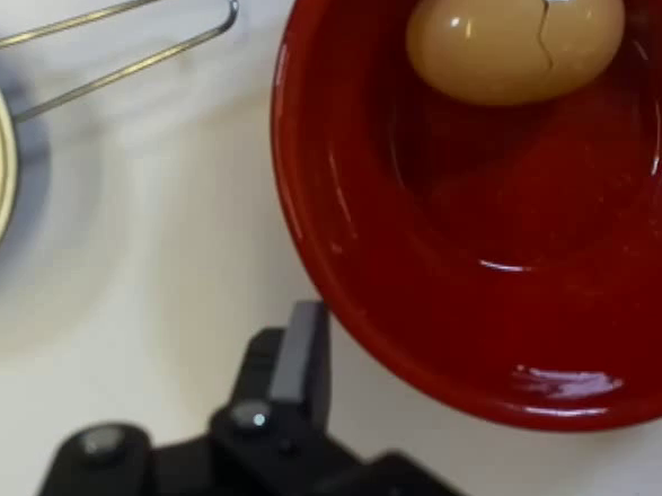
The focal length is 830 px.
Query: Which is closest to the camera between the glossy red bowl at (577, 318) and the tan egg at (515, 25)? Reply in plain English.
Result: It's the tan egg.
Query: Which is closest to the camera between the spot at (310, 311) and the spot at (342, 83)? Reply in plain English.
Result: It's the spot at (310, 311).
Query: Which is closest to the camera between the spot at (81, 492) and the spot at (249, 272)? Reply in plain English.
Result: It's the spot at (81, 492).
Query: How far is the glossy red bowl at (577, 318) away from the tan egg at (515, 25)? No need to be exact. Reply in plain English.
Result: The distance is about 0.09 m.
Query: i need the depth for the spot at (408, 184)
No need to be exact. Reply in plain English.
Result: 0.25 m from the camera.
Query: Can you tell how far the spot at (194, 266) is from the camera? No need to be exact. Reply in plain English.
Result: It's roughly 0.27 m from the lens.
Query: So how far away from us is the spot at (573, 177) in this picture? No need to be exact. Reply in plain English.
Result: Its depth is about 0.26 m.
